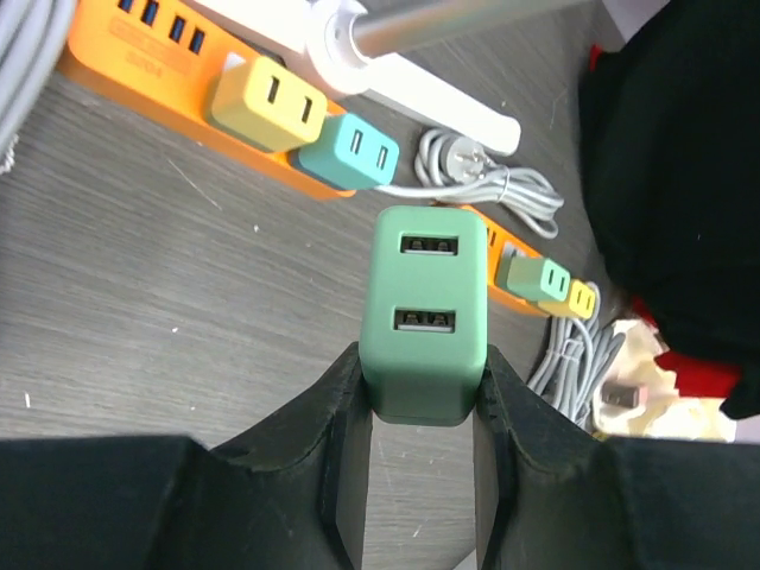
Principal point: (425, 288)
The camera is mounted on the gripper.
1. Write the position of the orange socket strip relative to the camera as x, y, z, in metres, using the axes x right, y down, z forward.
(-0.124, -0.106, 0.223)
